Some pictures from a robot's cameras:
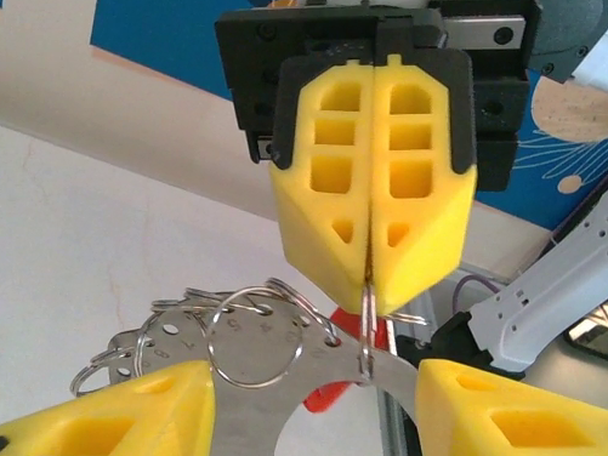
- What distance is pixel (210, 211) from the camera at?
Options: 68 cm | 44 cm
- 68 cm
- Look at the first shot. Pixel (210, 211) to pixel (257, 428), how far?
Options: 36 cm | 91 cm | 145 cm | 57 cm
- 57 cm
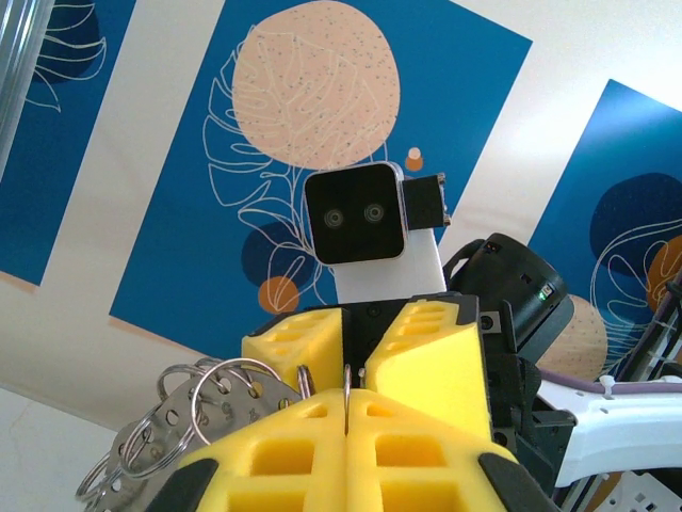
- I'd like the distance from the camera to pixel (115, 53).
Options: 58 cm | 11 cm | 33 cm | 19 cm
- 58 cm
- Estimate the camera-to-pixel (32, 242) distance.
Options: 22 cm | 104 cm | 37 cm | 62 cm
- 62 cm
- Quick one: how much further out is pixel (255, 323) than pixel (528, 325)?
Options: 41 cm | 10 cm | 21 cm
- 41 cm
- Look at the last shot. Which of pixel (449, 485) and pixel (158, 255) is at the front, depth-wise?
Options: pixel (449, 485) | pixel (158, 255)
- pixel (449, 485)
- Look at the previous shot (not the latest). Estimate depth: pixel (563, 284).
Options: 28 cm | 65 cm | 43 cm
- 43 cm
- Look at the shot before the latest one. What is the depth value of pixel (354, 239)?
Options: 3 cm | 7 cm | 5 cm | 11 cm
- 11 cm
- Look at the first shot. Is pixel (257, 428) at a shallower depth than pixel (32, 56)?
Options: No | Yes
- Yes
